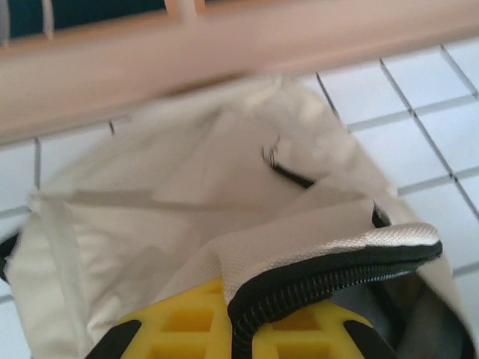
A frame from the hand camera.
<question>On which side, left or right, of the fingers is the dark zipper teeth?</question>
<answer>right</answer>
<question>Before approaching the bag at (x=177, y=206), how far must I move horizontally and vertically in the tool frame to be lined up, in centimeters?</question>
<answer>left by 7.3 cm, then down by 10.5 cm</answer>
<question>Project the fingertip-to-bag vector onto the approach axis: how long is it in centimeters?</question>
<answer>roughly 22.4 cm</answer>
